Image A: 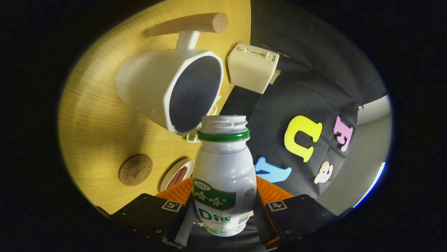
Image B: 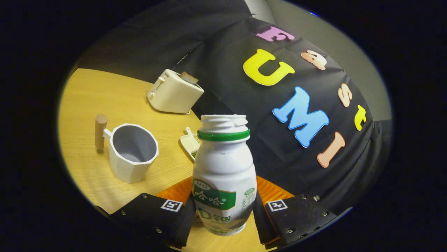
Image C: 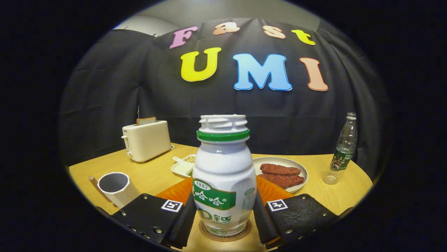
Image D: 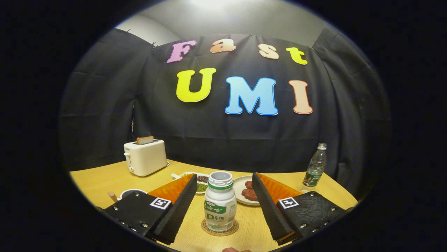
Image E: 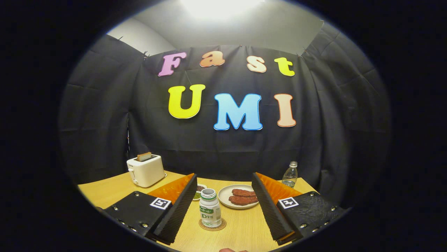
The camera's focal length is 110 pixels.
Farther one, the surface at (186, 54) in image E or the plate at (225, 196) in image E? The surface at (186, 54) in image E
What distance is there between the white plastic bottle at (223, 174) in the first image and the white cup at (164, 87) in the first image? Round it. About 8 centimeters
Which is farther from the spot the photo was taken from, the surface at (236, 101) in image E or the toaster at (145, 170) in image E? The surface at (236, 101) in image E
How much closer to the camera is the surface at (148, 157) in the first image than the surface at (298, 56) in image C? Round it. 24 centimeters
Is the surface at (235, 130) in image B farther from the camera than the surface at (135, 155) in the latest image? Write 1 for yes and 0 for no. 0
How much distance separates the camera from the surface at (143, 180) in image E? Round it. About 42 centimeters
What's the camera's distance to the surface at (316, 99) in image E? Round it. About 69 centimeters
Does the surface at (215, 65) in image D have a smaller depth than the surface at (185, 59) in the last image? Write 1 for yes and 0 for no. 1
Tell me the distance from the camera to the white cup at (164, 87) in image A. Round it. About 7 centimeters
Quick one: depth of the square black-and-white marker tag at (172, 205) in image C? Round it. About 6 centimeters
